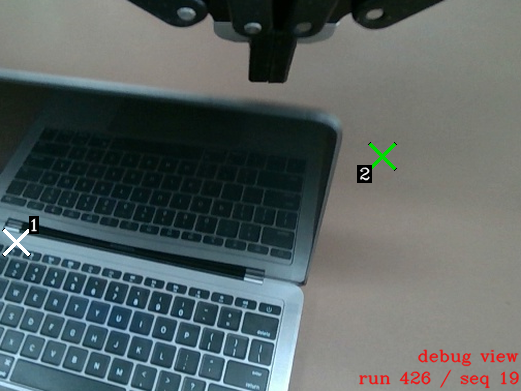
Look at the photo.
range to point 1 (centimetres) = 34
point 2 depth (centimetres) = 35
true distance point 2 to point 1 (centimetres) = 33
